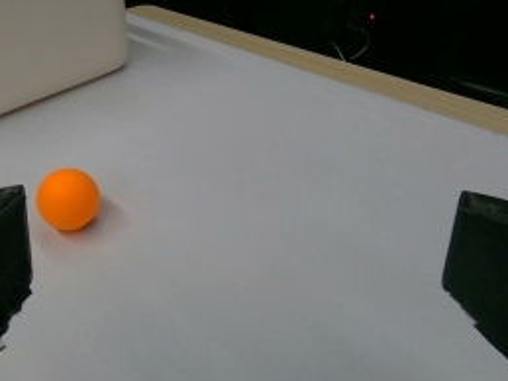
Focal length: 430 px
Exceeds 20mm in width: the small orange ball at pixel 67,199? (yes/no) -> Yes.
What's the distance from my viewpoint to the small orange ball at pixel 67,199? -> Roughly 10.3in from the viewpoint.
